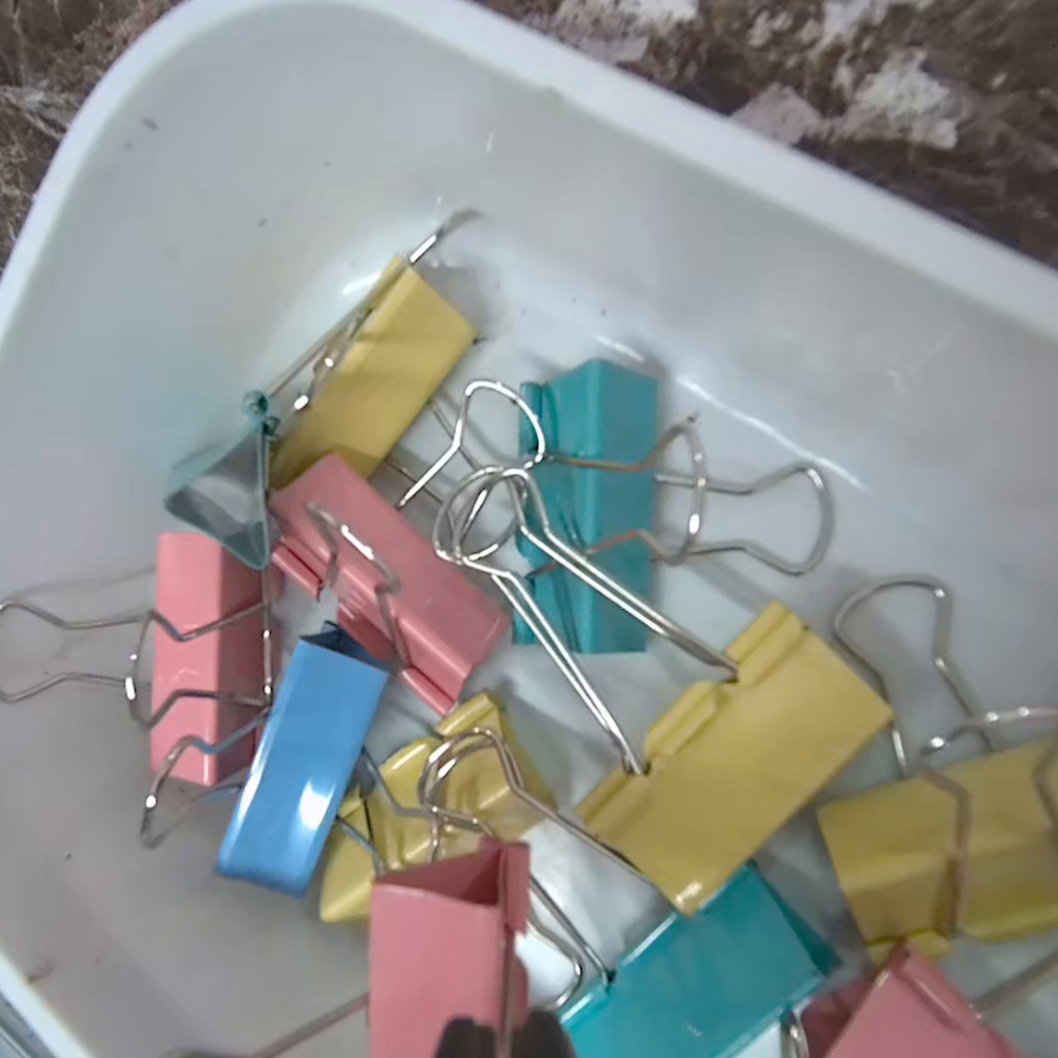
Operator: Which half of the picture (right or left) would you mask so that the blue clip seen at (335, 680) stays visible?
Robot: right
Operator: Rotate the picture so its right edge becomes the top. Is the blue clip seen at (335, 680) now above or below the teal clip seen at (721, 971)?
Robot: below
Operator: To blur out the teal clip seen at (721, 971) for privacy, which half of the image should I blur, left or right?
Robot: right
